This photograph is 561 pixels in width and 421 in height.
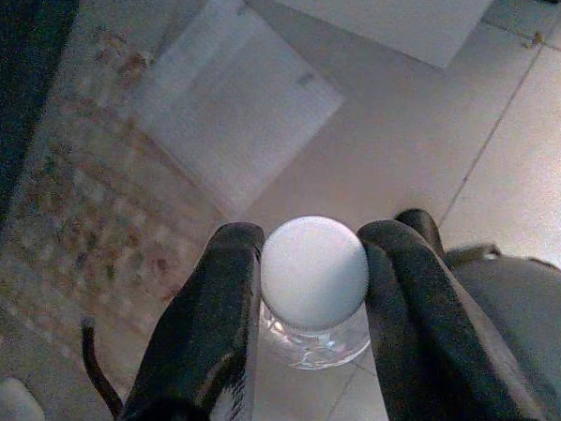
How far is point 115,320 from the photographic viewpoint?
75.4cm

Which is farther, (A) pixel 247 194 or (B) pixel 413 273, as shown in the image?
(A) pixel 247 194

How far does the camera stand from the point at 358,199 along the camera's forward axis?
2.023ft

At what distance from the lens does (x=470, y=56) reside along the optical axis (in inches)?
22.20

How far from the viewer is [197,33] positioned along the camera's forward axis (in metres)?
0.66

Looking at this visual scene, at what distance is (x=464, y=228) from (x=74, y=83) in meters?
0.75

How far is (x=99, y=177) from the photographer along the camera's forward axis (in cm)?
74.1

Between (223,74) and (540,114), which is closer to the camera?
(540,114)

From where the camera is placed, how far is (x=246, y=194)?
2.175ft

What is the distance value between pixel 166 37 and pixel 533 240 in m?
0.69

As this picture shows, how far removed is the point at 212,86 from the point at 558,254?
1.988ft

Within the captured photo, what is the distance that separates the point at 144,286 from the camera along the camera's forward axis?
73.1 cm

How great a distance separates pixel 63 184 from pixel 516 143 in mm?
812

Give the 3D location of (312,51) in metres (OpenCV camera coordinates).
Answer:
(0.052, -0.257, 0.616)

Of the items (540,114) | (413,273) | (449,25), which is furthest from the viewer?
(540,114)

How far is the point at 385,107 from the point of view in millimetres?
596

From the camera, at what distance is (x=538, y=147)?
55.2 cm

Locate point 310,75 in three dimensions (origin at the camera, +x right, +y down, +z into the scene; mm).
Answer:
(49, -218, 617)

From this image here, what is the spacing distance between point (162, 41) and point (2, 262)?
58.1 cm

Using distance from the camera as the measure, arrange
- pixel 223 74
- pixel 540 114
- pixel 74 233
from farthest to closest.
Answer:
pixel 74 233 > pixel 223 74 > pixel 540 114

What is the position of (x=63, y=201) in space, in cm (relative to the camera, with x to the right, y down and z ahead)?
(-43.6, -1.9, 76.8)

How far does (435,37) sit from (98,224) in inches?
26.11

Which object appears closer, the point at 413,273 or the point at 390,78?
the point at 413,273
